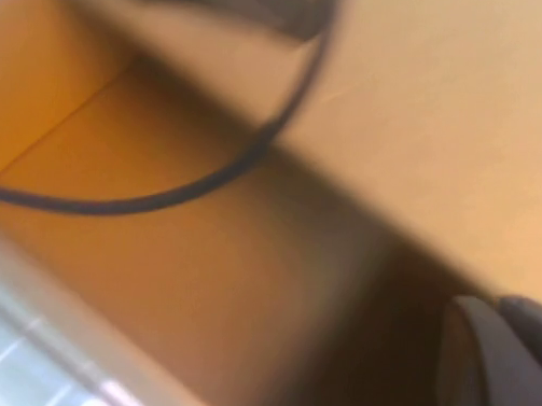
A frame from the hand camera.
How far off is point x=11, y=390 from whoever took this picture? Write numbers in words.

Forty-four centimetres.

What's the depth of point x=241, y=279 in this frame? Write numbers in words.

Thirty-eight centimetres.

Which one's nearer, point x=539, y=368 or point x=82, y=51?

Point x=539, y=368.

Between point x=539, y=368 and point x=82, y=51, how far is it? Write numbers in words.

Thirty-three centimetres.

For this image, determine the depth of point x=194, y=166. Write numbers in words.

Forty centimetres.

